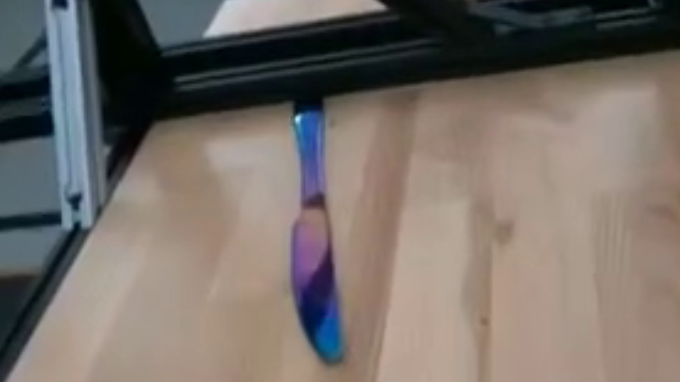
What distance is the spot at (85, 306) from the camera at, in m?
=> 0.418
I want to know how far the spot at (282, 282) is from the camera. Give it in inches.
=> 15.5
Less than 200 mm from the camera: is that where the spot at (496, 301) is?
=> No
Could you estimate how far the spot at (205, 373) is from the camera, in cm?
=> 35.8
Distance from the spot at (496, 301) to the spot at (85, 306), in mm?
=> 211
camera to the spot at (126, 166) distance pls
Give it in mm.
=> 524
